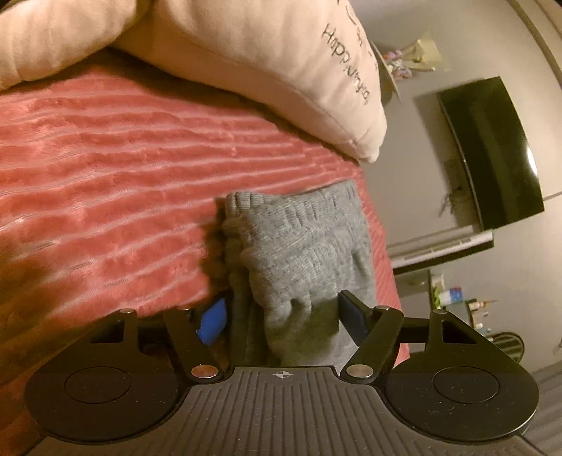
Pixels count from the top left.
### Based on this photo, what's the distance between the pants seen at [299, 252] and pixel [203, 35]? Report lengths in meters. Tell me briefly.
Roughly 0.123 m.

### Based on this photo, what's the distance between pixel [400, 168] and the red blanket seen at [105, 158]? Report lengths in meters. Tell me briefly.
Roughly 1.774 m.

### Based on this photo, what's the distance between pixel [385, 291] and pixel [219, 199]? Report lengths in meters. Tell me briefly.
Roughly 0.395 m.

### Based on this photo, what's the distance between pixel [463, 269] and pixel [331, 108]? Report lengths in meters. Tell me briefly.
Roughly 1.722 m.

